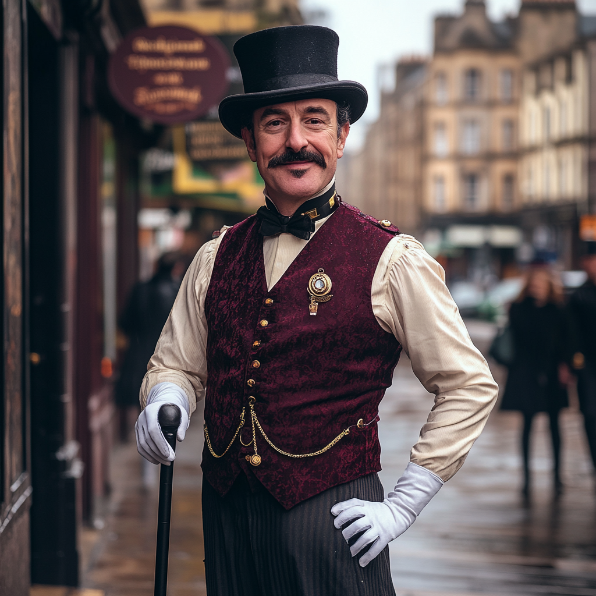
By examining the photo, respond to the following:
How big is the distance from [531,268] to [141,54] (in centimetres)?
337

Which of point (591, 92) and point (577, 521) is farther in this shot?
point (591, 92)

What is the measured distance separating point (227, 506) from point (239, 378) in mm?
333

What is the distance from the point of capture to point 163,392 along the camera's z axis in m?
2.34

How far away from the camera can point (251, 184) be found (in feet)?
39.7

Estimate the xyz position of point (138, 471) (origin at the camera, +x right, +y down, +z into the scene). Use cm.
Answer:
(-136, 148, 750)

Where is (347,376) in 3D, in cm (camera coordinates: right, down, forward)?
(12, 19, 215)

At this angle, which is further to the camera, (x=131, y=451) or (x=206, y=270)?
(x=131, y=451)

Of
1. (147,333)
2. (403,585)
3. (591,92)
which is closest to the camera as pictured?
(403,585)

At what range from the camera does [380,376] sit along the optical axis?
2223 mm

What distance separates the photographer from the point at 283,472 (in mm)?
2115

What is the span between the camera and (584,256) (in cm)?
702

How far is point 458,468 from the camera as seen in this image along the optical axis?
2.16m

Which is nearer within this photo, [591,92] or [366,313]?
[366,313]

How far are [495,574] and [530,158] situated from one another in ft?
136

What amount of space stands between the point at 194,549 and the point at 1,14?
3.23 metres

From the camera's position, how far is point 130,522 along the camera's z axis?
19.2ft

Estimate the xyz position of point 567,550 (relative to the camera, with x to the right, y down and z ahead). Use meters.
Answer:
(1.66, 1.55, 5.42)

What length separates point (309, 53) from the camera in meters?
2.28

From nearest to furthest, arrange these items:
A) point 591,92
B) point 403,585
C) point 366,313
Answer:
point 366,313 < point 403,585 < point 591,92

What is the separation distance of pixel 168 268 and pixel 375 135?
61977 mm

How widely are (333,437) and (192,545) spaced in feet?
11.4

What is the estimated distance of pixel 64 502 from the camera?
458 cm
